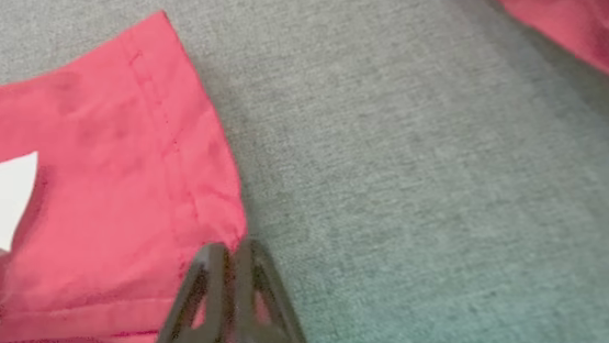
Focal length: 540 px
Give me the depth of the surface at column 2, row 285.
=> Around 10.6 centimetres.
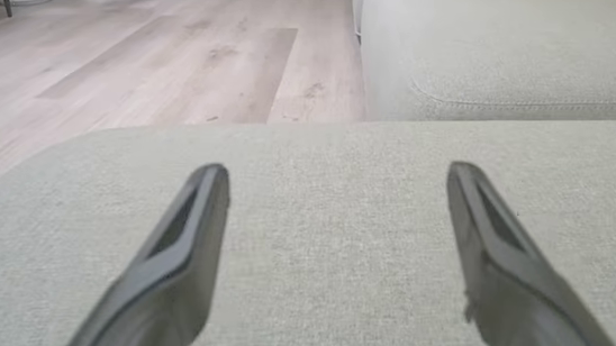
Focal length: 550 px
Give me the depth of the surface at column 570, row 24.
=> Around 80.8 centimetres.
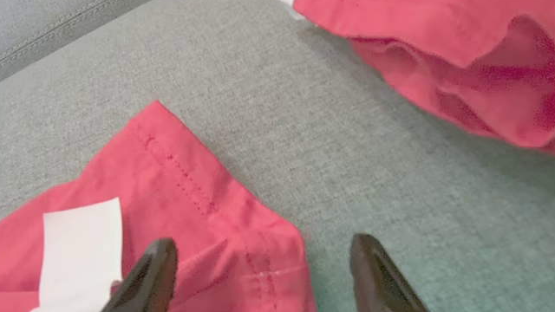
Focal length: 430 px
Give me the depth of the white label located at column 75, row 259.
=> Around 12.7 centimetres.
